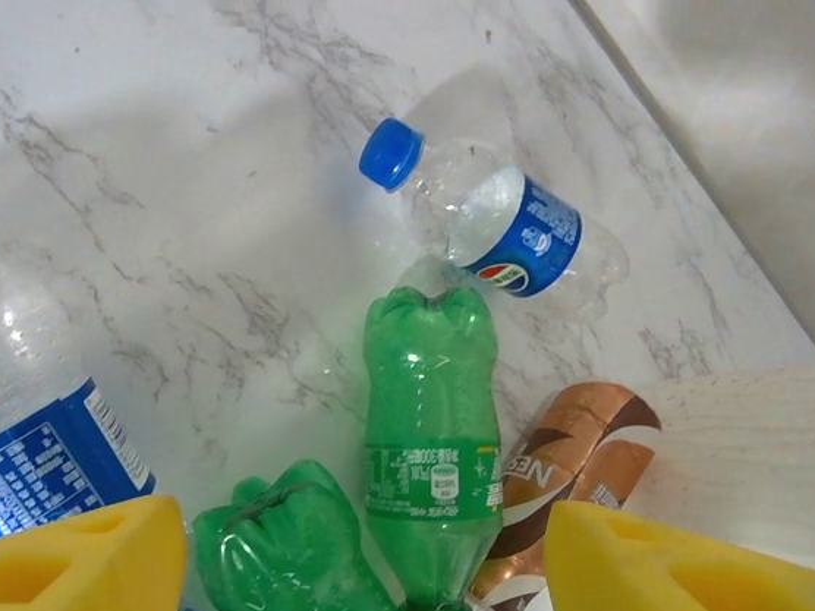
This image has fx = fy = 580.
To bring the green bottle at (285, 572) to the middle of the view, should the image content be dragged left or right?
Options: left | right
right
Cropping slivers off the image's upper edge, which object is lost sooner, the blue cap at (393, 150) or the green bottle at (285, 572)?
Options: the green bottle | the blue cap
the blue cap
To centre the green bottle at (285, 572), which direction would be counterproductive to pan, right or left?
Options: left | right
right
